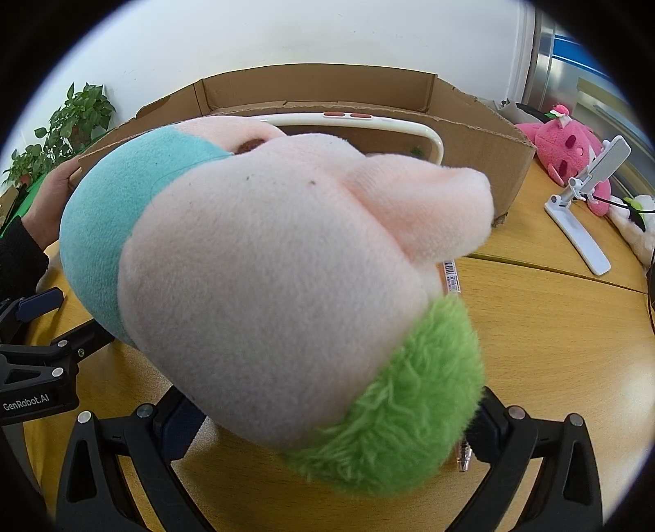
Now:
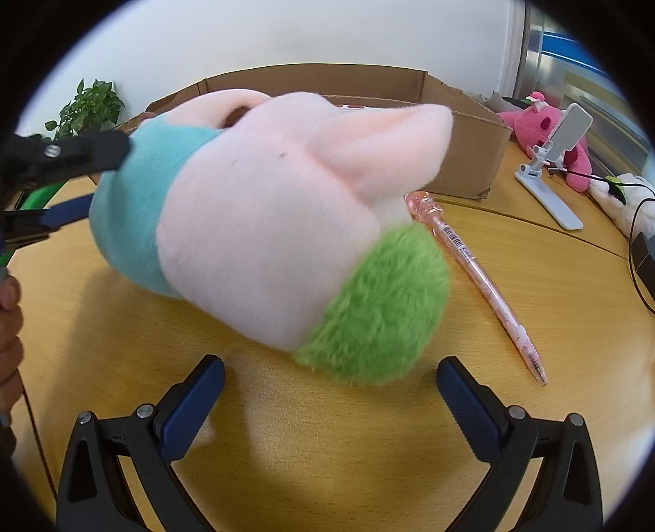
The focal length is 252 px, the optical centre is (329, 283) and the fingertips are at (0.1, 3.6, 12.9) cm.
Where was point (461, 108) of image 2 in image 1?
[482, 122]
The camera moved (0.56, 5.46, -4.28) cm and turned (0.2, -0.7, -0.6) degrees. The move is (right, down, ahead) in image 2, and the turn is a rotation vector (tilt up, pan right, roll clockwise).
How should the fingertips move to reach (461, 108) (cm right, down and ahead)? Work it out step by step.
Match in image 1: (482, 122)
Lens distortion: too large to triangulate
Depth by eye ≈ 18.9 cm
Right of the camera ≈ 13.9 cm
Down from the camera ≈ -18.4 cm
From the fingertips = (right, down, depth) - fingertips = (13.9, -18.4, 18.9) - (0.1, 3.6, 12.9) = (13.8, -22.0, 6.0) cm
Between the fingers? no
